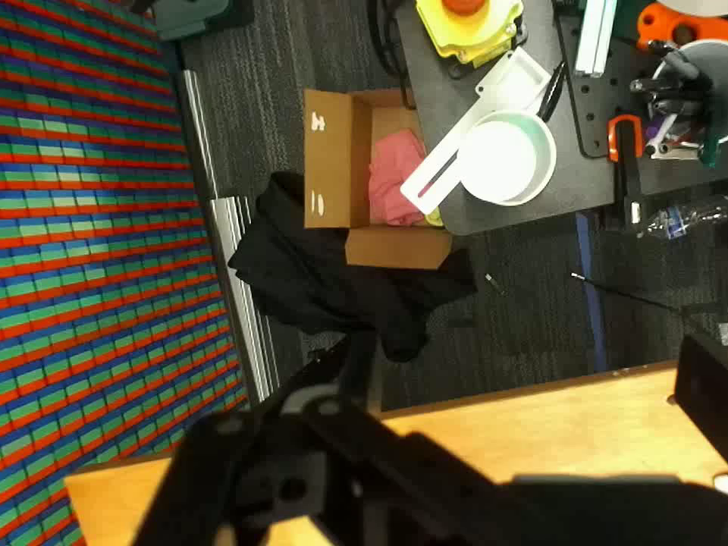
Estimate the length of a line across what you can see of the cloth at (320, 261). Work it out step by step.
Actual span ≈ 48.2 cm
Opposite edges: (248, 228), (429, 312)
Span in the image = √((429 - 248)² + (312 - 228)²) = 200 px
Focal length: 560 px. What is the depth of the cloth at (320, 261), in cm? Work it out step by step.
Distance from the camera = focal length · actual span / span in the image = 560 · 48.2 / 200 = 135.0 cm
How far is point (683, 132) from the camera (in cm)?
43.4
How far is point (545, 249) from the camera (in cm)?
136.9
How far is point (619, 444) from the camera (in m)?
0.447
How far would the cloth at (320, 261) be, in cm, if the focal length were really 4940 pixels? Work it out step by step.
Distance from the camera = focal length · actual span / span in the image = 4940 · 48.2 / 200 = 1190.5 cm
